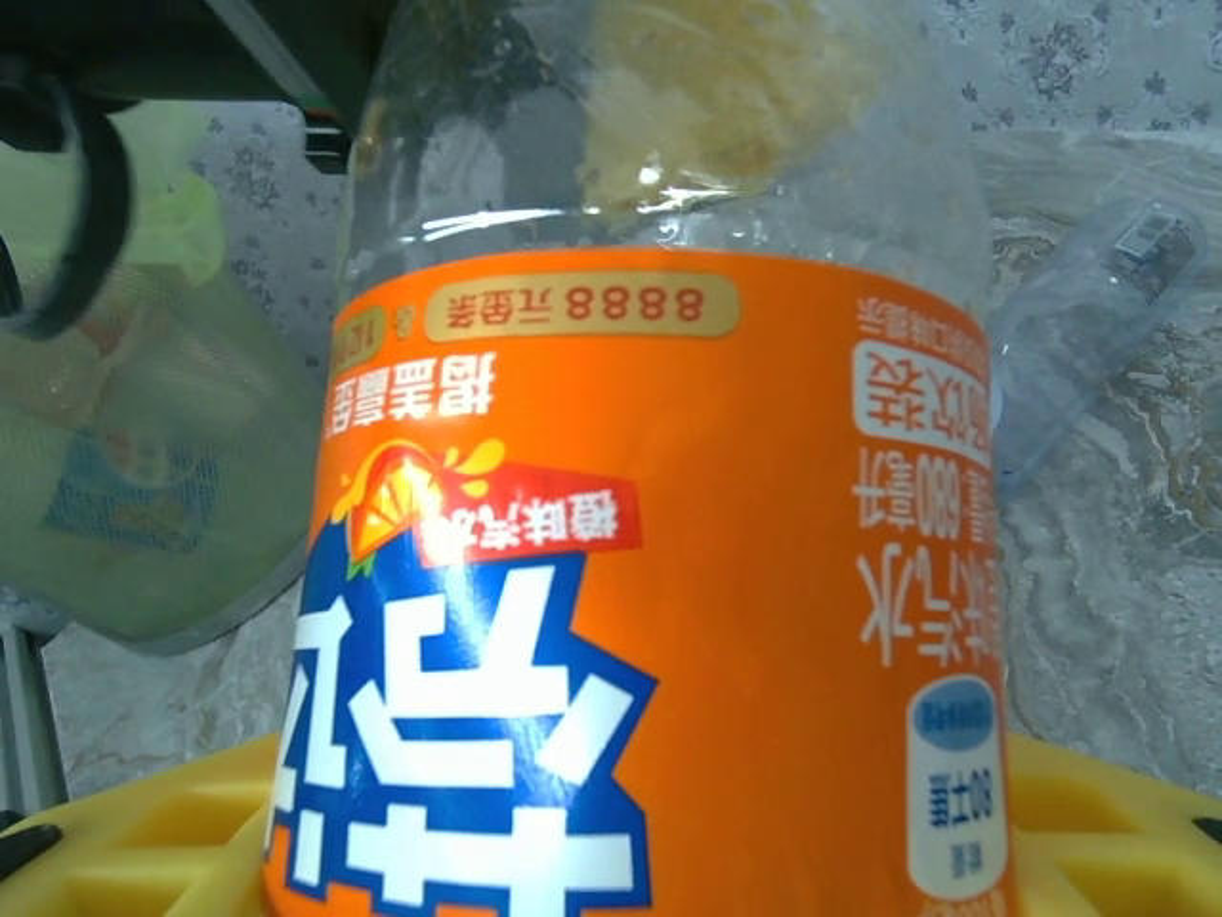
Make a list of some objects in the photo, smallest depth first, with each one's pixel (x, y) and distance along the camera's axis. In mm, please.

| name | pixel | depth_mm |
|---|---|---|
| clear plastic bottle | [650, 570] | 51 |
| clear plastic bottle | [1085, 312] | 308 |

